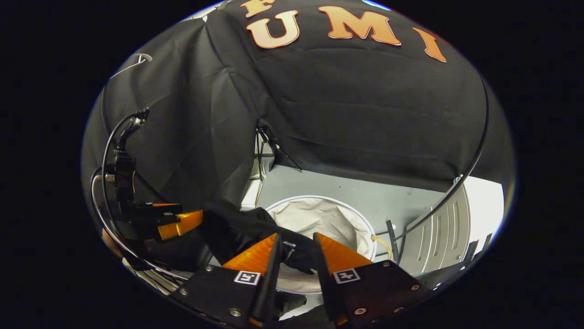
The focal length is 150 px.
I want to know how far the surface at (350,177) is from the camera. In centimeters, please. 101.2
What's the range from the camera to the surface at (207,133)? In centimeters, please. 86.3
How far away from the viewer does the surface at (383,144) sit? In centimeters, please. 73.2
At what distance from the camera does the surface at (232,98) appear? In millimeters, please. 760
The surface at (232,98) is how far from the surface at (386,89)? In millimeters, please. 872
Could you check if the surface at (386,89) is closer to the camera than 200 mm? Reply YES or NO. NO
